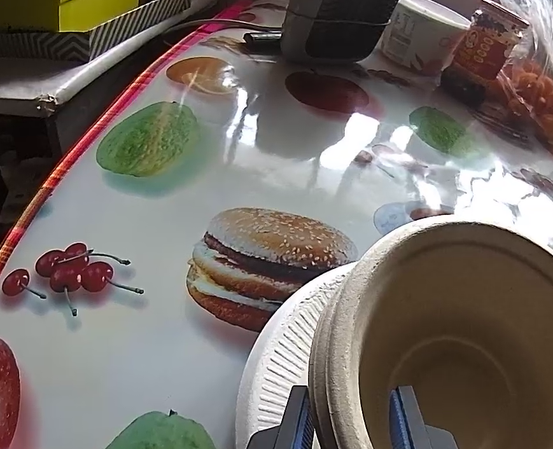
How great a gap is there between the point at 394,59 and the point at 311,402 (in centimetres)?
47.6

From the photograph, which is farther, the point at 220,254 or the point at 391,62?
the point at 391,62

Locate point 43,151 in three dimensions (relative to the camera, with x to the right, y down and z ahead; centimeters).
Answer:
(-38.1, -13.4, 55.1)

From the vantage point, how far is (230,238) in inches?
8.82

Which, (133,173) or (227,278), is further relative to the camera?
(133,173)

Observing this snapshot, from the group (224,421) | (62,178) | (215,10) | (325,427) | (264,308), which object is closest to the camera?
(325,427)

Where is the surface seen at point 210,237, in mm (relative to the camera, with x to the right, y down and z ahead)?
(-37, 7, 222)

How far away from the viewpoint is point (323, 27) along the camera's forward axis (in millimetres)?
356

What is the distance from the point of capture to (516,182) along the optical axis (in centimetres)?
33.0

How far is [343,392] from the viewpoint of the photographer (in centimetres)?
9.3

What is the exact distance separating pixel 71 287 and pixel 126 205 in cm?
6.2

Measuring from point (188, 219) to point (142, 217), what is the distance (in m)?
0.03

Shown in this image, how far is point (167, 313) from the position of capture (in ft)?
0.61

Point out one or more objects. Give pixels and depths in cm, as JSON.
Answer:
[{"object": "small grey heater", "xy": [344, 6], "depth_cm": 34.2}, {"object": "white tub", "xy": [420, 31], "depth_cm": 42.0}, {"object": "red-labelled jar", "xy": [484, 44], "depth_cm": 37.8}]

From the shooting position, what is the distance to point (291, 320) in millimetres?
164

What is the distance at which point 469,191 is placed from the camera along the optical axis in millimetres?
298

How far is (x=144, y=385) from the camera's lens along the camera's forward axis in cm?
16.0

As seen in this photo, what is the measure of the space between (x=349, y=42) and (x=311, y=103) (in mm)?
105
